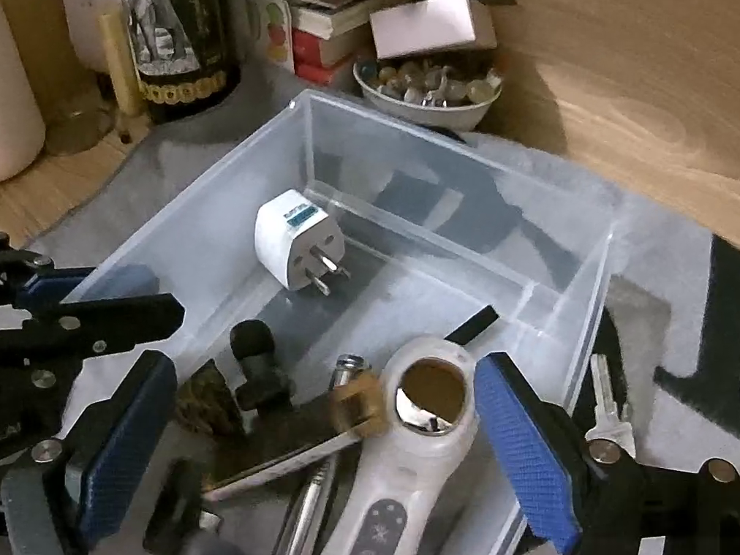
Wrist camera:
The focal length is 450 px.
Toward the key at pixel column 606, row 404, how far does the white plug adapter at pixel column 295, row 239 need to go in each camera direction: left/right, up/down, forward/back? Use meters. 0.149 m right / 0.079 m down / 0.024 m back
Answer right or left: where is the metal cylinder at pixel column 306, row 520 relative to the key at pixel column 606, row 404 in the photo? left
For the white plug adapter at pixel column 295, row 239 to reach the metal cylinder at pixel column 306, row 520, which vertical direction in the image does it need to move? down
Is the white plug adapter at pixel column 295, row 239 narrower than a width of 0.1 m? yes
